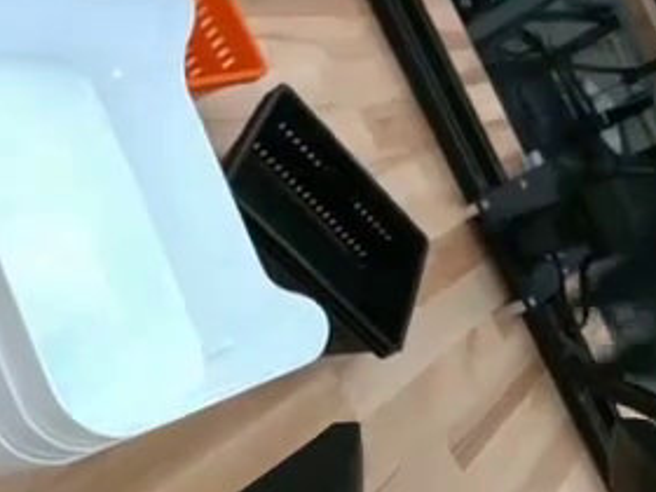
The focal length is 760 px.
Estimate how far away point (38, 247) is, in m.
0.376
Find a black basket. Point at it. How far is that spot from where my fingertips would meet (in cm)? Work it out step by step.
Where the fingertips would meet: at (487, 457), depth ≈ 11.0 cm
Black basket: at (329, 223), depth ≈ 54.6 cm
Ahead = object depth − fingertip depth = 54.6 − 11.0 = 43.6 cm
Right of the fingertips ≈ -7.3 cm
Down from the fingertips ≈ -9.1 cm
Distance = √(ahead² + right² + down²) = √(43.6² + (-7.3)² + (-9.1)²) = 45.1 cm
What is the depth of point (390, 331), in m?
0.503
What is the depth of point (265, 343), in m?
0.361
